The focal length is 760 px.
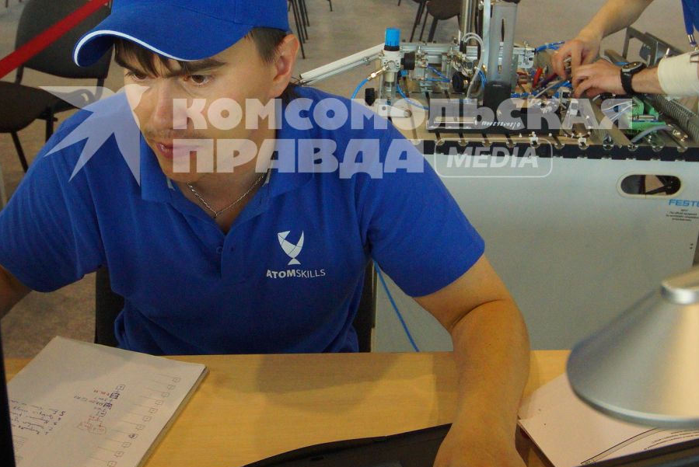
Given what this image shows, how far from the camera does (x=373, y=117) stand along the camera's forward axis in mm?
1120

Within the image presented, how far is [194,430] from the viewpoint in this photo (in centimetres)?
98

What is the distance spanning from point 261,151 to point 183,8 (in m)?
0.25

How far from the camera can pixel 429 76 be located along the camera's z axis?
2114 mm

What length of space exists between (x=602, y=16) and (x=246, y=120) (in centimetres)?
145

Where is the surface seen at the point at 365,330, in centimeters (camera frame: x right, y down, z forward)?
(3, 16, 132)

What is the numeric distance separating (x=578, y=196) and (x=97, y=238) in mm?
1190

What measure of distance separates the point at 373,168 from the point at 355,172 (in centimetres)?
3

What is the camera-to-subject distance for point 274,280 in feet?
3.74

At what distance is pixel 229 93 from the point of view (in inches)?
37.0

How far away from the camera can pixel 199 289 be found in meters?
1.12

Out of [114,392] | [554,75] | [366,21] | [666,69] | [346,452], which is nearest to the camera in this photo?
[346,452]

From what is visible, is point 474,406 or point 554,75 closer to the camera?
point 474,406

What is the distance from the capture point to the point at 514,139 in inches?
71.7

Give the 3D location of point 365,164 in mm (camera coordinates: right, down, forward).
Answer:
(23, -101, 1091)

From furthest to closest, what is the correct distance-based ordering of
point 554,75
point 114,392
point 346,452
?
point 554,75, point 114,392, point 346,452

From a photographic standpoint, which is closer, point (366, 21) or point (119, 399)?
point (119, 399)

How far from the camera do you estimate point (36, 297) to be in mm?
2528

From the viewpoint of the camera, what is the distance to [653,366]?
25 cm

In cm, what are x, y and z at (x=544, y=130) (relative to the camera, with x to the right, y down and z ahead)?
(48, -25, 186)

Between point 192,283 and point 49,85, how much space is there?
3738 millimetres

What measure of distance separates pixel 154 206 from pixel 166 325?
216 mm
